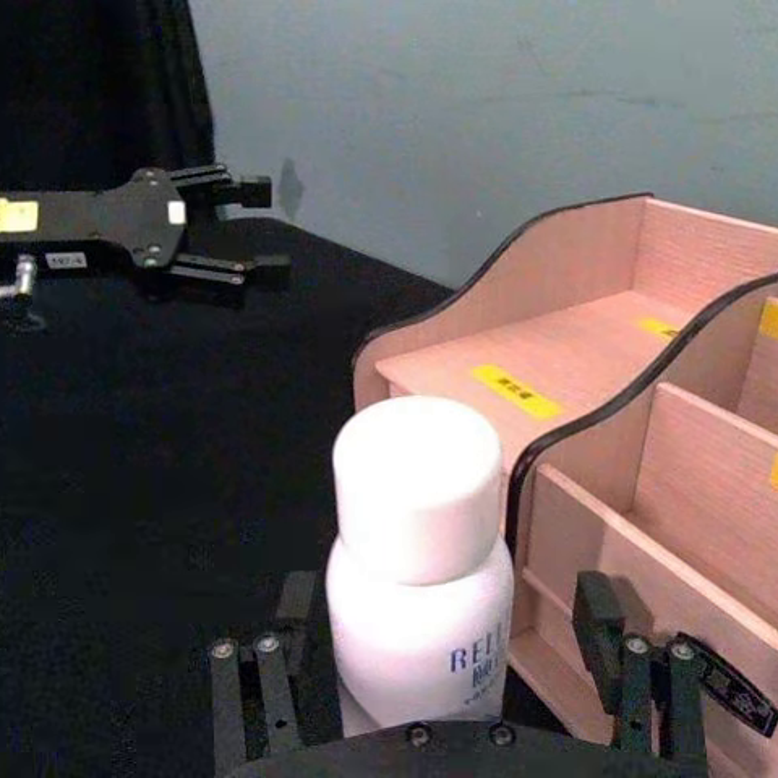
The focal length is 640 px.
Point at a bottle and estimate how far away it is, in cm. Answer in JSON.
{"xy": [418, 563], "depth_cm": 12.7}
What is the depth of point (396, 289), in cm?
61.9
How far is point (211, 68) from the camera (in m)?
0.861
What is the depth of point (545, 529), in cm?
21.8
